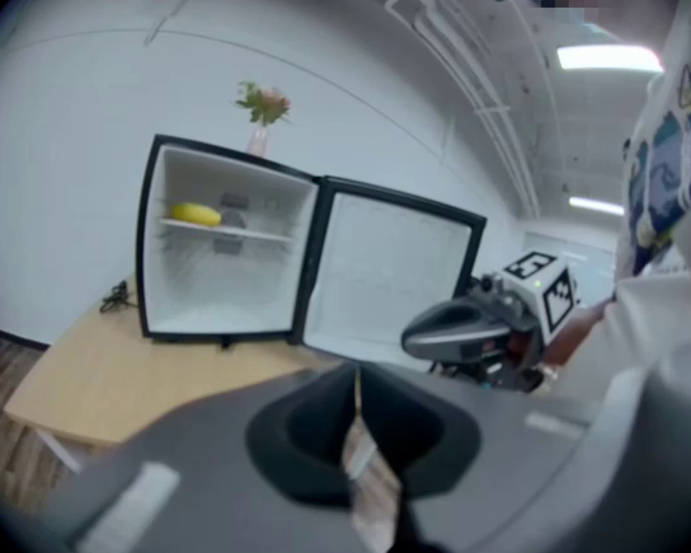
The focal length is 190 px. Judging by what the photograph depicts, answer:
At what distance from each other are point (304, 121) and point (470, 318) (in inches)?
52.50

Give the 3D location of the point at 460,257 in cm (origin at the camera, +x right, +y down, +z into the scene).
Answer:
(27.4, -4.4, 41.2)

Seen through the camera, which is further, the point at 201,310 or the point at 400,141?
the point at 400,141

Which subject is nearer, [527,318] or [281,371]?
[527,318]

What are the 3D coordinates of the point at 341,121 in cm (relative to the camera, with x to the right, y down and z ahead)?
(-4.0, -105.5, 108.2)

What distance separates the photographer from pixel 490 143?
2105 mm

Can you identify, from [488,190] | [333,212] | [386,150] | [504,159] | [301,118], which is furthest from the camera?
[488,190]

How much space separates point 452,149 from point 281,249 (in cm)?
226.6

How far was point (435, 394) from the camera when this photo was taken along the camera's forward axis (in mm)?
63

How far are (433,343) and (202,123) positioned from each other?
4.331ft

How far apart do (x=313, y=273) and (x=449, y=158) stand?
2209mm

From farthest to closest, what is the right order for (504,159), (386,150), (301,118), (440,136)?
1. (504,159)
2. (440,136)
3. (386,150)
4. (301,118)

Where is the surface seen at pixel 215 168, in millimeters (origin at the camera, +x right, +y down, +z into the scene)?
(-323, -261, 383)

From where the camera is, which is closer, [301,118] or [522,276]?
[522,276]

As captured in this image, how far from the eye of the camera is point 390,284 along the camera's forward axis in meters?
0.453

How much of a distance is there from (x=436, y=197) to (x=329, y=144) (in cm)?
127.5

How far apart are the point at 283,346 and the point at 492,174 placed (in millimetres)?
3607

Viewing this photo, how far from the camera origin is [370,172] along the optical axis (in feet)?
4.320

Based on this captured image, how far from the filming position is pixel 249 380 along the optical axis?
0.383 m

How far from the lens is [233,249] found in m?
0.577

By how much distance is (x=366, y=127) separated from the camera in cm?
118.7

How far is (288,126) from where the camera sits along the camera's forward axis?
94.1 cm

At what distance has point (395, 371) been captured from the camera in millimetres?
92
